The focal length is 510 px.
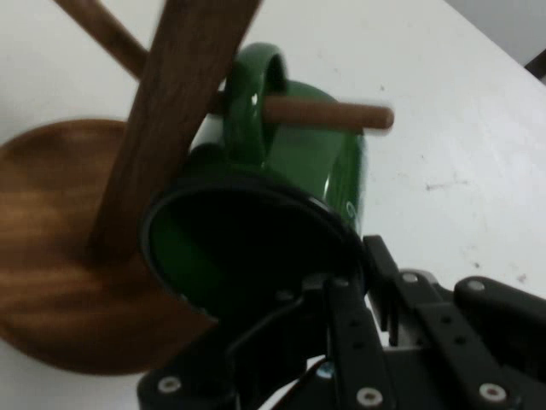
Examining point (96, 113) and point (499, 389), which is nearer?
point (499, 389)

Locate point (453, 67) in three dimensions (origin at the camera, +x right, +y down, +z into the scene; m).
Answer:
(0.173, -0.131, 0.501)

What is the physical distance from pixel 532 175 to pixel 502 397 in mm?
440

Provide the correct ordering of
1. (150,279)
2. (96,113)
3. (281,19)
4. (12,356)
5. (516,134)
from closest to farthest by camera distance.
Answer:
(12,356) → (150,279) → (96,113) → (281,19) → (516,134)

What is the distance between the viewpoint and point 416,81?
46.3cm

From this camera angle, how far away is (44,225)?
0.25 m

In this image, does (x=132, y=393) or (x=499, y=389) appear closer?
(x=499, y=389)

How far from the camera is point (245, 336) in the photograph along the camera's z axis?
126 millimetres

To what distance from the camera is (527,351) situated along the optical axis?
134 mm

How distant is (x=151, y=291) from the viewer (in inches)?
10.03

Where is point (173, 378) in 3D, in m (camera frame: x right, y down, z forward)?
(-0.021, 0.037, 0.110)

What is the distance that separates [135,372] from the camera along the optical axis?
0.791 ft

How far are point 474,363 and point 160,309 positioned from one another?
0.18m

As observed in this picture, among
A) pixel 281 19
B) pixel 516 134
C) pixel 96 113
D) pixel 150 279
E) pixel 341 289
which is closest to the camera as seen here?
pixel 341 289

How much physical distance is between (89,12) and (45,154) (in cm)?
10.7

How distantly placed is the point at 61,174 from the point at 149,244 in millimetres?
101

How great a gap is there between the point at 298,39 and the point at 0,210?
26.3 centimetres

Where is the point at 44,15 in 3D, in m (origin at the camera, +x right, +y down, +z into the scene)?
(-0.138, -0.114, 0.315)

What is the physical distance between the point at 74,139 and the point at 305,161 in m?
0.15

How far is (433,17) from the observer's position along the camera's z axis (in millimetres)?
529

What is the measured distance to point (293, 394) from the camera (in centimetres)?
10.7

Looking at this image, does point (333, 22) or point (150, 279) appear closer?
point (150, 279)

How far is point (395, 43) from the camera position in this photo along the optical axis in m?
0.47
